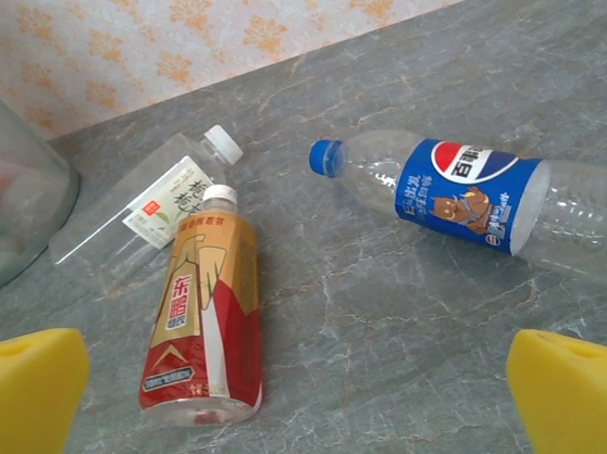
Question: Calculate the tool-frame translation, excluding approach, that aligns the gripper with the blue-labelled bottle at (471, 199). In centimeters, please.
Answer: In the end effector's frame, pointing the fingers straight at the blue-labelled bottle at (471, 199) calls for a shift of 10 cm to the right and 4 cm down.

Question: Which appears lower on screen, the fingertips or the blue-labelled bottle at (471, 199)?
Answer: In the shot, the fingertips appear lower than the blue-labelled bottle at (471, 199).

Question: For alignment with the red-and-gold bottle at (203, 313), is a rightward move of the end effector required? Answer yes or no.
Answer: No

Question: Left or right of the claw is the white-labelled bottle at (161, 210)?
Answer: Easy: left.

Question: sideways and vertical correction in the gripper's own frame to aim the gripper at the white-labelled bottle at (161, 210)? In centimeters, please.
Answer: It's 12 cm to the left and 11 cm down.

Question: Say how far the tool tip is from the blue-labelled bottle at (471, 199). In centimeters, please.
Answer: About 19 cm from the blue-labelled bottle at (471, 199).

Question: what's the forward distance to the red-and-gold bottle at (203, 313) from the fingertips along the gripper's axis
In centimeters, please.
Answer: Around 14 cm to go.

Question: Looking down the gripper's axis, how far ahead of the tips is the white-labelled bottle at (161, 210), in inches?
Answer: That'd be 11 in.

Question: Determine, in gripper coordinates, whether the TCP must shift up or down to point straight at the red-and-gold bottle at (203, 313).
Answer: In the gripper frame, the vertical direction toward the red-and-gold bottle at (203, 313) is down.

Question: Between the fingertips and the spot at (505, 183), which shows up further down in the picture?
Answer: In the picture, the fingertips appear further down.

